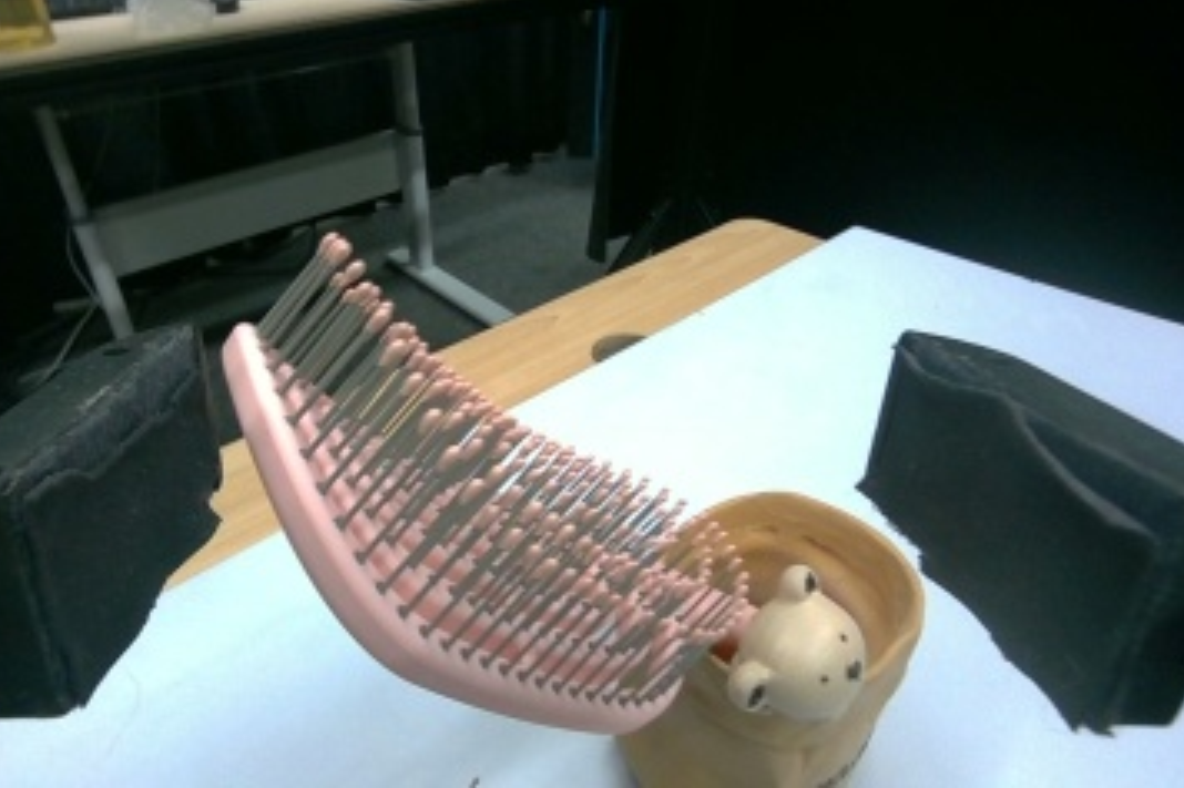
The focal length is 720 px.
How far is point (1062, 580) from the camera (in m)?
0.068
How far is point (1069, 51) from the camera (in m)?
0.835
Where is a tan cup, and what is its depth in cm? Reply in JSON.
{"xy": [713, 746], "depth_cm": 19.1}
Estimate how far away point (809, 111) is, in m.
1.222
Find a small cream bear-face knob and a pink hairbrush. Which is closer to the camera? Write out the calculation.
Small cream bear-face knob: at (799, 663), depth ≈ 15.7 cm
Pink hairbrush: at (407, 490), depth ≈ 10.4 cm
Compare the depths: 10.4 < 15.7
Closer to the camera: pink hairbrush
